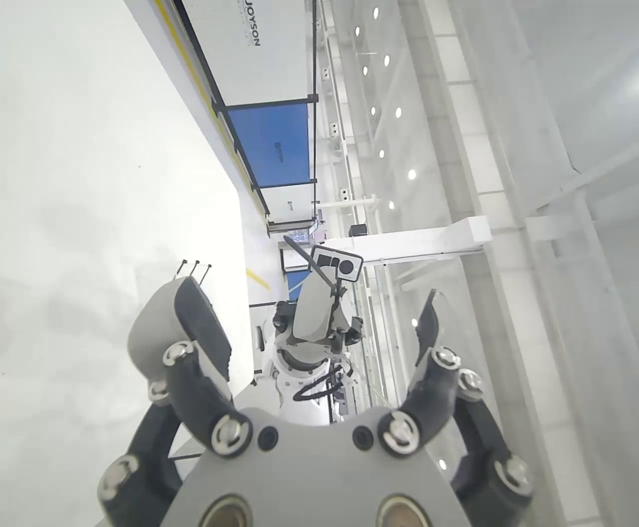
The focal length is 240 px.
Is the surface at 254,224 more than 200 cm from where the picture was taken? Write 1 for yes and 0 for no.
1
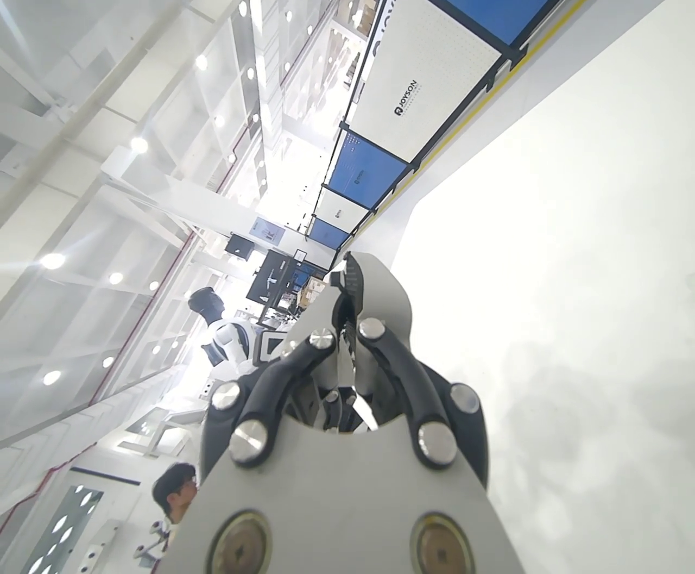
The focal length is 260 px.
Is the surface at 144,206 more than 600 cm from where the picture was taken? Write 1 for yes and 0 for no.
0
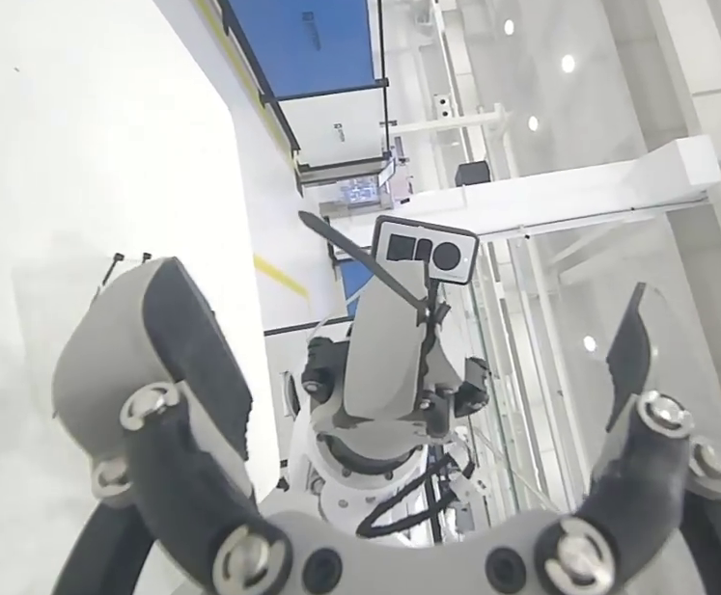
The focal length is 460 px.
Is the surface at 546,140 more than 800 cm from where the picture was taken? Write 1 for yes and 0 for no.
0
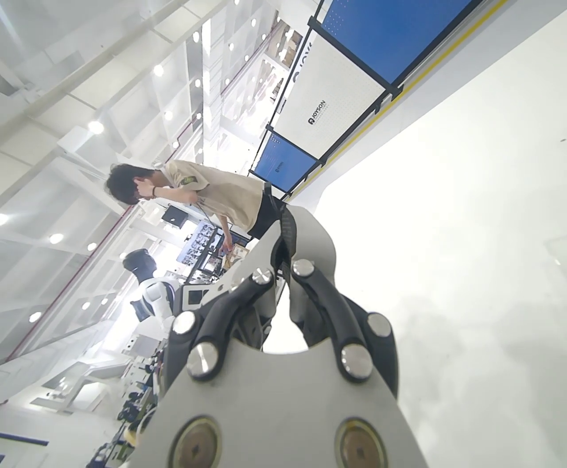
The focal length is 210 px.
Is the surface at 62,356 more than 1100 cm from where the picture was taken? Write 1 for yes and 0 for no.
0
